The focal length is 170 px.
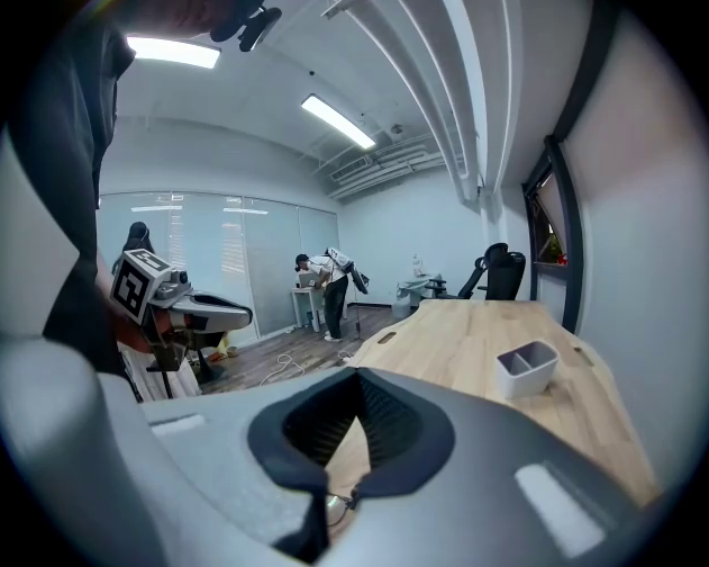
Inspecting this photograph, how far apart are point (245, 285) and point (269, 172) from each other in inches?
82.08

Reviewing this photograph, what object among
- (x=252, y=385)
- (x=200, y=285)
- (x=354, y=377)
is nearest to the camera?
(x=354, y=377)

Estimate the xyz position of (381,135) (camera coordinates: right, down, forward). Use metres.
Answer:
(0.469, -2.637, 2.437)

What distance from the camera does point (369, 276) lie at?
12.678 ft

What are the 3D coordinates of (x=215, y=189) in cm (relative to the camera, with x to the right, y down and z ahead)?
(-215.2, -144.4, 199.0)

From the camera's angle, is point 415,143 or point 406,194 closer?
point 415,143

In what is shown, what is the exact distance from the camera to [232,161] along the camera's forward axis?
82.69 inches

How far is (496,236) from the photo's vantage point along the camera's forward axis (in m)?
1.992

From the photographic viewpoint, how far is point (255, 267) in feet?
8.527

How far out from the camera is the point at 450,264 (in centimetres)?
282.1

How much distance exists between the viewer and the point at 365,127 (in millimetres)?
2125

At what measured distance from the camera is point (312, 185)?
340.4 cm

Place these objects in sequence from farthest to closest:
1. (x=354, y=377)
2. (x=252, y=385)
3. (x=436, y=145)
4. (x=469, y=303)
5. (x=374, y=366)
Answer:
(x=436, y=145) → (x=252, y=385) → (x=469, y=303) → (x=374, y=366) → (x=354, y=377)

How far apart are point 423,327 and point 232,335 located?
2.788 meters

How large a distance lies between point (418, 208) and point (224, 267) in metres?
3.538

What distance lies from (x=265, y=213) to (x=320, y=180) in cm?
163.9

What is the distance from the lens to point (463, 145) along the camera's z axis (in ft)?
3.608

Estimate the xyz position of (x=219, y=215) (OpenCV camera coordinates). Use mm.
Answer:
(-2081, -1046, 2119)

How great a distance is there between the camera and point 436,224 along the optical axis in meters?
2.874

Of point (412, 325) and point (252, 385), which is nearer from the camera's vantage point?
point (412, 325)

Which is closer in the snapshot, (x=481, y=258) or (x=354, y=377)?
(x=354, y=377)

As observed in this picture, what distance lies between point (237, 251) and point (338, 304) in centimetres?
181.6

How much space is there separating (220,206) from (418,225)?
3457mm
